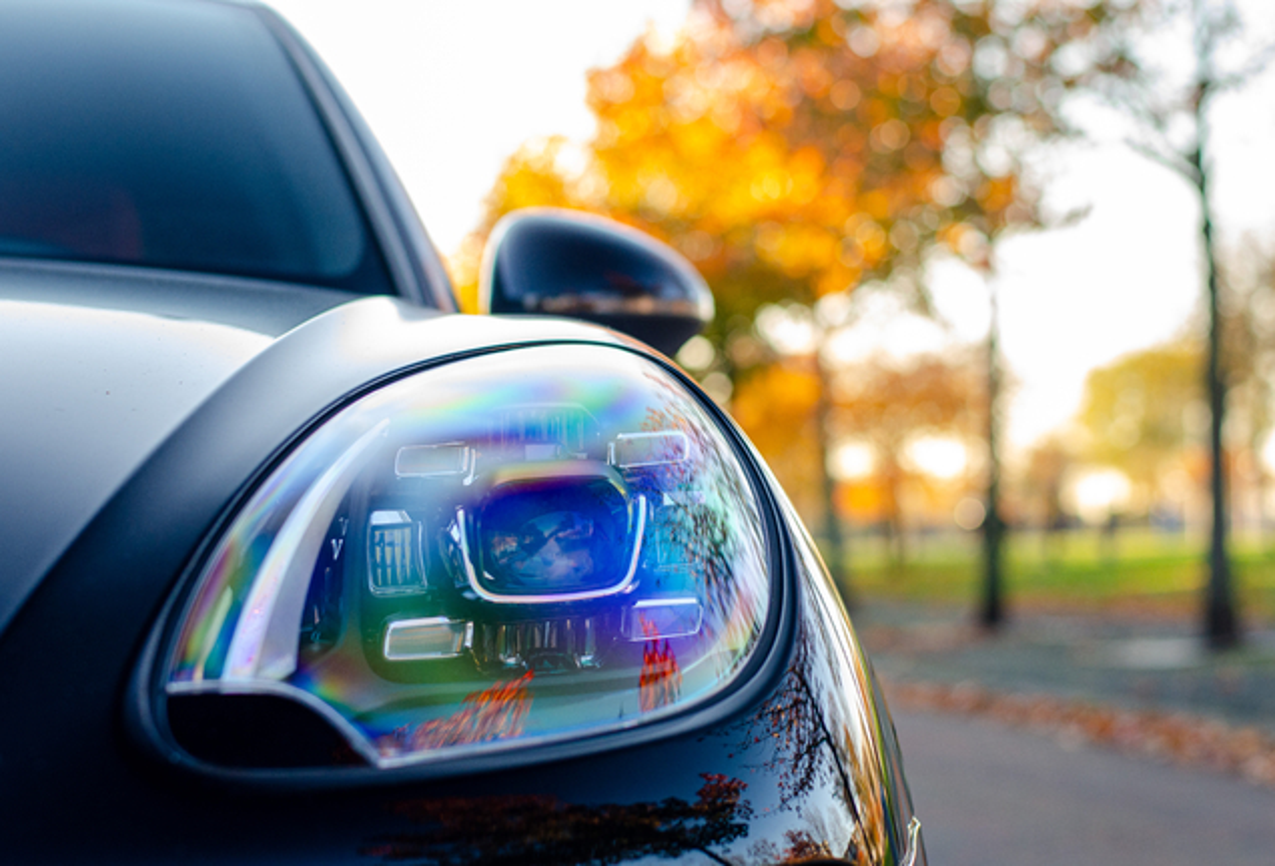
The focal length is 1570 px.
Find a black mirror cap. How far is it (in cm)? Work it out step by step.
Pixel: (594, 277)
Endpoints: (486, 249), (712, 307)
Size in pixels = sqrt((712 - 486)^2 + (307 - 249)^2) = 233 px
Physical size: about 22.3 cm
Distance from the camera = focal length * physical size / size in pixels = 1570 * 22.3 / 233 = 150.3 cm
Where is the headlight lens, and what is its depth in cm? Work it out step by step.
Pixel: (492, 558)
Endpoints: (179, 630), (756, 504)
Size in pixels = sqrt((756 - 179)^2 + (630 - 504)^2) = 591 px
Physical size: about 37.2 cm
Distance from the camera = focal length * physical size / size in pixels = 1570 * 37.2 / 591 = 98.8 cm
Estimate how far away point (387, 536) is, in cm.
99.0
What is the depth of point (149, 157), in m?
1.474
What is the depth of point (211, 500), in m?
0.974
